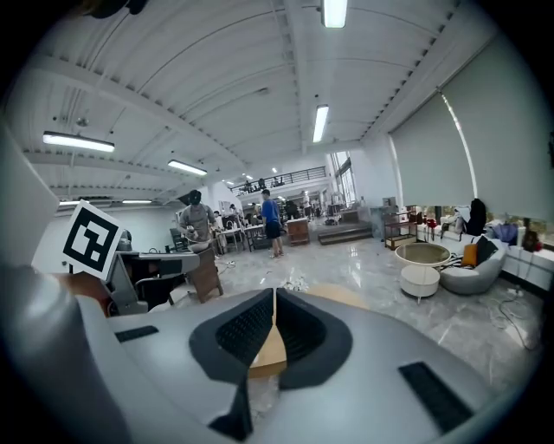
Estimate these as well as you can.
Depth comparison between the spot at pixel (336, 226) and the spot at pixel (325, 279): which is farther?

the spot at pixel (336, 226)

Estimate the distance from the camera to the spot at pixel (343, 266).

approximately 193cm

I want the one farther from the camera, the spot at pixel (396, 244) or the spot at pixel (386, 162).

the spot at pixel (386, 162)

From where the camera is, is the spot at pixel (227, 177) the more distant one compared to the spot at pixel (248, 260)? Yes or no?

yes

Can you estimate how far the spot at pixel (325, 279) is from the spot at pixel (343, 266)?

approximately 47cm

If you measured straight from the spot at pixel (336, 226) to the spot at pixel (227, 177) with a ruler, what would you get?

approximately 385cm

